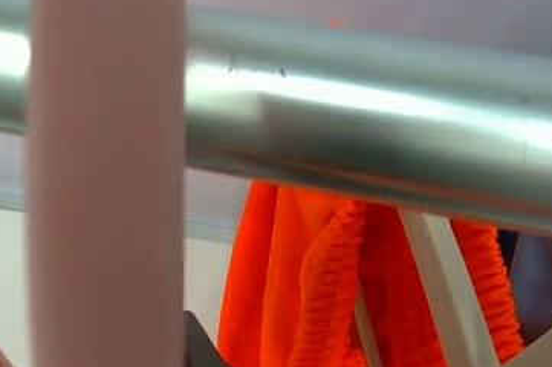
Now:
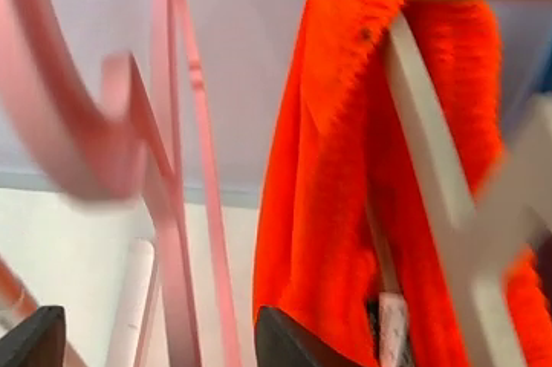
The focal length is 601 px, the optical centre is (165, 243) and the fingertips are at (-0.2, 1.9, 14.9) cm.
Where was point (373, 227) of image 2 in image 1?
[363, 322]
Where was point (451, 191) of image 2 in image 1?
[473, 333]
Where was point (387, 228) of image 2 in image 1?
[375, 321]
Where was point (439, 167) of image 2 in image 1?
[459, 308]
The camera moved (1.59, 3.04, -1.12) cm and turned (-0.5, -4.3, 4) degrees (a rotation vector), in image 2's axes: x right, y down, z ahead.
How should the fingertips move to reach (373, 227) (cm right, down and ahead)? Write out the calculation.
In image 1: (363, 322)
Lens distortion: small
With the camera's turn undone = (363, 322) rotated by (0.5, 4.3, -4) degrees = (419, 303)
Disparity in y = 303 - 227 = 76 px
Pixels from centre = 303 - 243 = 60 px
Depth = (focal length * move down - pixels from centre * move ahead) / disparity = (601 * 3.04 - 60 * (-1.12)) / 76 = (1827.04 - (-67.2)) / 76 = 1894.24 / 76 = 24.9 cm
Right of the camera = (x - centre x) * depth / focal length = (373 - 165) * 24.9 / 601 = 8.6 cm
Down from the camera = (y - centre y) * depth / focal length = (227 - 243) * 24.9 / 601 = -0.7 cm
Offset = (right, down, depth) - fingertips = (8.6, -0.7, 24.9) - (-0.2, 1.9, 14.9) = (8.8, -2.6, 10.0) cm
Is that point where the fingertips would close? no
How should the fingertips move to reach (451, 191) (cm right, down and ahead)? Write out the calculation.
In image 1: (473, 333)
Lens distortion: small
With the camera's turn undone = (473, 333) rotated by (0.5, 4.3, -4) degrees = (538, 307)
Disparity in y = 307 - 191 = 116 px
Pixels from centre = 307 - 243 = 64 px
Depth = (focal length * move down - pixels from centre * move ahead) / disparity = (601 * 3.04 - 64 * (-1.12)) / 116 = (1827.04 - (-71.68)) / 116 = 1898.72 / 116 = 16.4 cm
Right of the camera = (x - centre x) * depth / focal length = (451 - 165) * 16.4 / 601 = 7.8 cm
Down from the camera = (y - centre y) * depth / focal length = (191 - 243) * 16.4 / 601 = -1.4 cm
Offset = (right, down, depth) - fingertips = (7.8, -1.4, 16.4) - (-0.2, 1.9, 14.9) = (8.0, -3.3, 1.5) cm
Is that point where the fingertips would close? no
